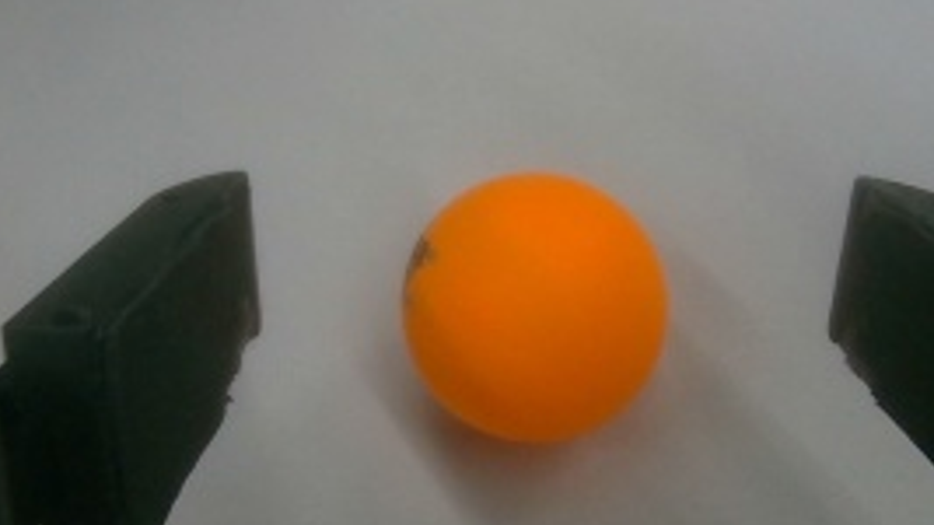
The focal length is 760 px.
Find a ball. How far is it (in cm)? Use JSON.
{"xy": [533, 306], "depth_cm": 10.1}
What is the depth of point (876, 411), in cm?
12.5
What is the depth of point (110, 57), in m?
0.188
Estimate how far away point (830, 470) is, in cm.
12.0
